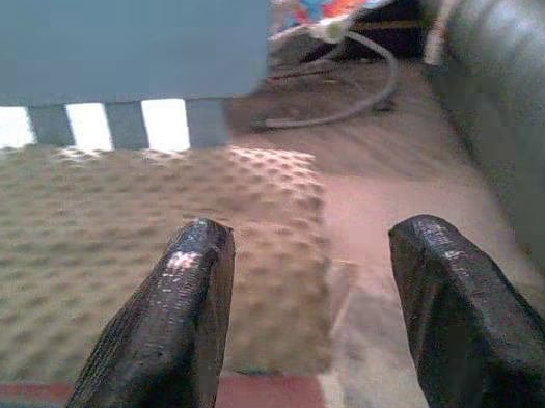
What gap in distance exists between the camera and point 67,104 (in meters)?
0.485

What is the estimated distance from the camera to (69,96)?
0.480 m

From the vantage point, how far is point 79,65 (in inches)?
18.25

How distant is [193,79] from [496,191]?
71.7cm

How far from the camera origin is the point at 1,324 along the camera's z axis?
30.9cm

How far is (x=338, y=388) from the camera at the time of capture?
68.9cm

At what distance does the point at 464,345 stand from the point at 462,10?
1.145 meters

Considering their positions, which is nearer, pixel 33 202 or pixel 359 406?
pixel 33 202

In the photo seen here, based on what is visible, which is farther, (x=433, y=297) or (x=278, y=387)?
(x=278, y=387)

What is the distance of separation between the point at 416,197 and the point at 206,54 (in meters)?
0.734

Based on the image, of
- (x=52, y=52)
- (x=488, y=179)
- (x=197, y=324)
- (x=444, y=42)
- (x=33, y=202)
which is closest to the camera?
(x=197, y=324)

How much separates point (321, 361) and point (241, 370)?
0.176 feet

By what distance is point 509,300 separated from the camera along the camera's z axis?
0.211 ft

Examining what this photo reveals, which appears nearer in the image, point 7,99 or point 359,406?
point 7,99

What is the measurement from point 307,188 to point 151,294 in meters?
0.335

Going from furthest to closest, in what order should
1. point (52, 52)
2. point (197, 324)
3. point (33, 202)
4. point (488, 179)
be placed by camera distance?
1. point (488, 179)
2. point (52, 52)
3. point (33, 202)
4. point (197, 324)

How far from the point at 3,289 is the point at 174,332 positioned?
327 millimetres

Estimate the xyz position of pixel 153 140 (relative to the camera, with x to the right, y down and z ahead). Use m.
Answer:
(-0.142, -0.076, 0.516)

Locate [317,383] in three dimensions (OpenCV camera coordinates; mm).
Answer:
(33, 131, 309)

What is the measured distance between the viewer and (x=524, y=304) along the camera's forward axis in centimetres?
6.5

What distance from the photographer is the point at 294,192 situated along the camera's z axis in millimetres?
387

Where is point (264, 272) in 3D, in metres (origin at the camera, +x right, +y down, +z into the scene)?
(-0.005, 0.049, 0.309)

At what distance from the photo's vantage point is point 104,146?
1.601 ft
